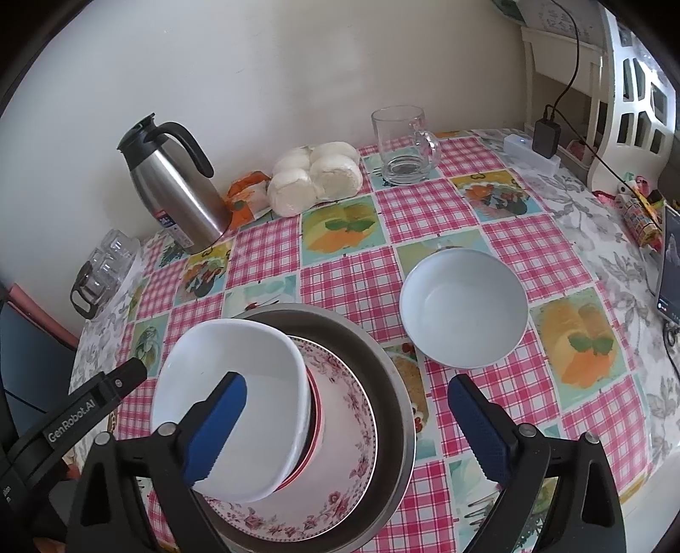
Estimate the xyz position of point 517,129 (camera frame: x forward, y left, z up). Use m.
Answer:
(0.459, -0.451, 0.444)

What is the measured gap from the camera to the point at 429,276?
0.775 feet

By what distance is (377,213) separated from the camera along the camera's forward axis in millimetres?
356

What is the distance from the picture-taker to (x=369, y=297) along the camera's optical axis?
0.292 m

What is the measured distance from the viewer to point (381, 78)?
387 millimetres

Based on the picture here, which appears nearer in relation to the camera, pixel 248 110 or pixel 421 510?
pixel 421 510

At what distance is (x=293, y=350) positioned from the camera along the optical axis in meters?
0.139

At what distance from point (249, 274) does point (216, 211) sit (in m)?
0.177

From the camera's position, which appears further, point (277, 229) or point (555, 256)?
point (277, 229)

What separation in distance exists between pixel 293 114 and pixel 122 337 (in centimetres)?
58.4

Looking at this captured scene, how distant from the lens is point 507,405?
19.2 cm

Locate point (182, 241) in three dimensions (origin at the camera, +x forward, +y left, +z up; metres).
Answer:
(0.416, 0.305, 0.110)

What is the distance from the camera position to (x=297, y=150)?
397 millimetres

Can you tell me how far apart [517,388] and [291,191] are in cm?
38.3

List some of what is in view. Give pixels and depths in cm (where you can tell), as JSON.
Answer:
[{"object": "floral plate", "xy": [352, 425], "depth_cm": 18.9}, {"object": "steel basin", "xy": [381, 356], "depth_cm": 19.2}, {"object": "power strip", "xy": [531, 152], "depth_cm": 32.6}, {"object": "white square bowl", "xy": [238, 353], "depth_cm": 17.1}, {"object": "glass mug", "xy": [401, 144]}, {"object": "round white bowl", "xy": [463, 306], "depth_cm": 22.9}]

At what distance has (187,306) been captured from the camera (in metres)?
0.371

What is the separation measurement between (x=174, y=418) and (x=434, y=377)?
8.66 inches
